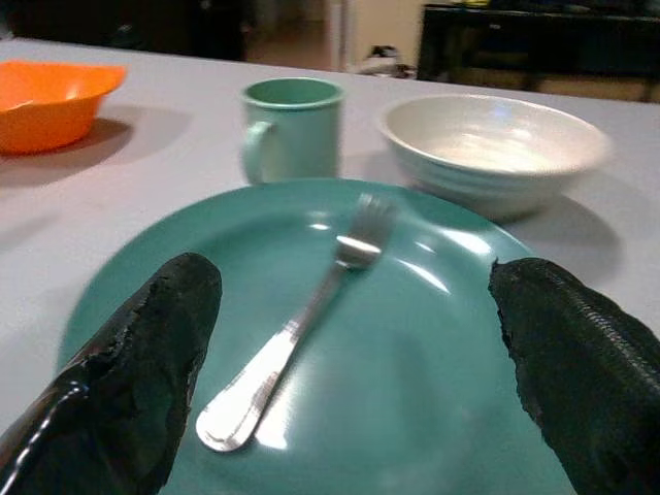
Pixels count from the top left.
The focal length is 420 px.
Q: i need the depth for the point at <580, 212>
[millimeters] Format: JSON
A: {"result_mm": 332}
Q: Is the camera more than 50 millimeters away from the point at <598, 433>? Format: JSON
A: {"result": true}
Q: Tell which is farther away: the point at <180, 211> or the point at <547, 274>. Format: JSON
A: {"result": "point at <180, 211>"}
